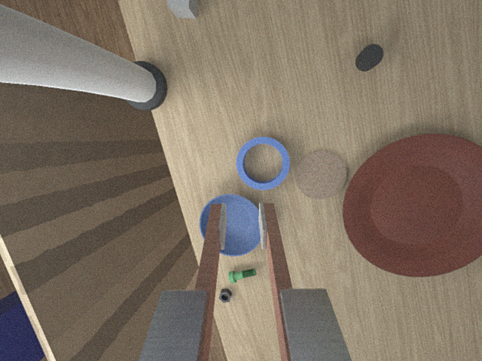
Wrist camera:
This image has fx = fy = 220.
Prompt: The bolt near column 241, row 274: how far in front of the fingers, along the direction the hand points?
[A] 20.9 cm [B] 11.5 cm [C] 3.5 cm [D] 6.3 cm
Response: A

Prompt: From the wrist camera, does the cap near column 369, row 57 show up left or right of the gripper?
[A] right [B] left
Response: A

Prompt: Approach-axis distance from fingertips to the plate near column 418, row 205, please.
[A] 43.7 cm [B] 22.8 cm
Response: B

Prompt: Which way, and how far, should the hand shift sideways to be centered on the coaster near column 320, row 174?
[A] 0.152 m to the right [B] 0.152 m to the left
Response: A

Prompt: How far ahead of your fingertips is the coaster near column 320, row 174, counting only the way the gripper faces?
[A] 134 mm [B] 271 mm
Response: B

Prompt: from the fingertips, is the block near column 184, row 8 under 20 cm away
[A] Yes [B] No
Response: B

